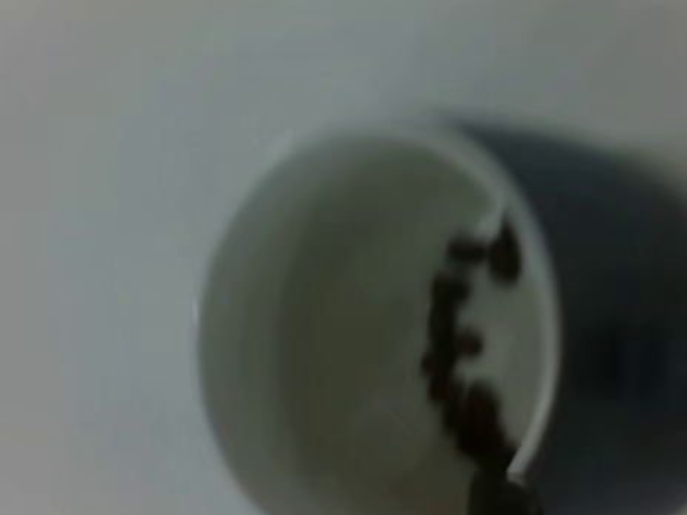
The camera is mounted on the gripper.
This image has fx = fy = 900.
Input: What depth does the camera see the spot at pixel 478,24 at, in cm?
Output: About 25.3 cm.
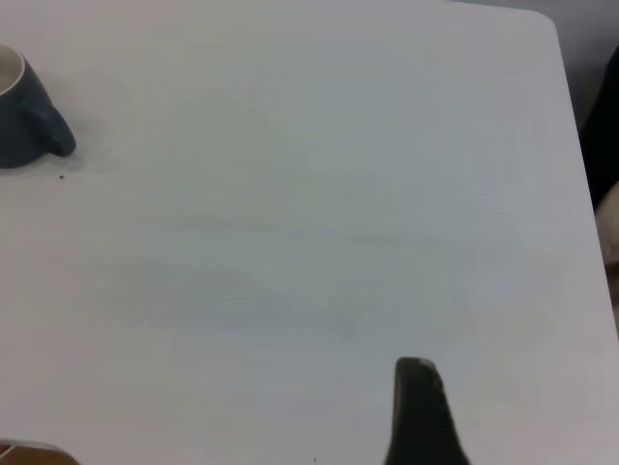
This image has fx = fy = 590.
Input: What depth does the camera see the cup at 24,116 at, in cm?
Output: About 51.7 cm.
